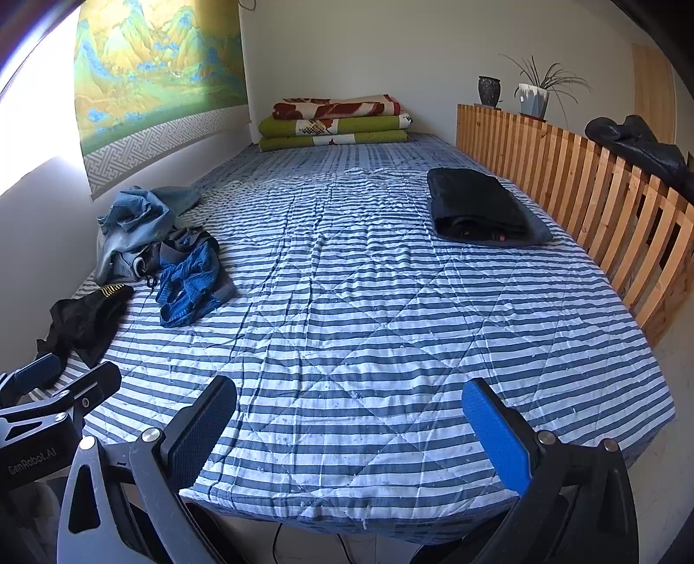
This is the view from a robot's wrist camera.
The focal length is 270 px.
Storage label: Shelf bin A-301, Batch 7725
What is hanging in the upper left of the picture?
It is a landscape picture showing blue and green mountains on a golden background.
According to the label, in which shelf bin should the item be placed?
Shelf bin A-301
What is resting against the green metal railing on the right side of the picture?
The railing on the right is not green metal; it is made of light brown wooden slats, and a black item is draped over it.
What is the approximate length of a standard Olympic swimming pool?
50 metres
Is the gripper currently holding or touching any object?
No, the gripper jaws are open and nothing is held between them.
How far is the striped bed at 390,303 from where the picture was taken?
Roughly 371 millimeters.
